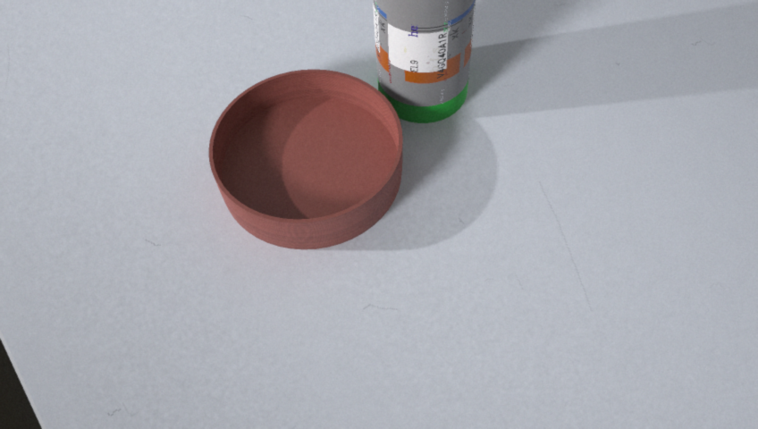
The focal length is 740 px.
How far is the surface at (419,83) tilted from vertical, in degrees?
0
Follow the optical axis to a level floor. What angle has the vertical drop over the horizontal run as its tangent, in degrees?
57
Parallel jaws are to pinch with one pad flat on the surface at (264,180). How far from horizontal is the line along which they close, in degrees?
90
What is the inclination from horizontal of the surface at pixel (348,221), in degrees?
89
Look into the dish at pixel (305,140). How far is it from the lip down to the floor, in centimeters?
2.1
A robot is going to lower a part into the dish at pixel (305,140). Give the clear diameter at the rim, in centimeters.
9.8
